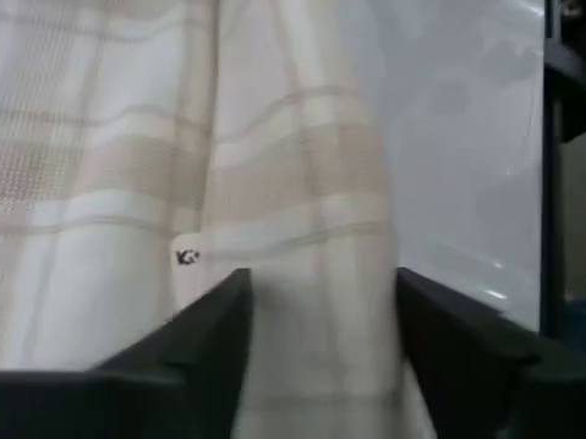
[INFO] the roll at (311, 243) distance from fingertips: 1.4 centimetres
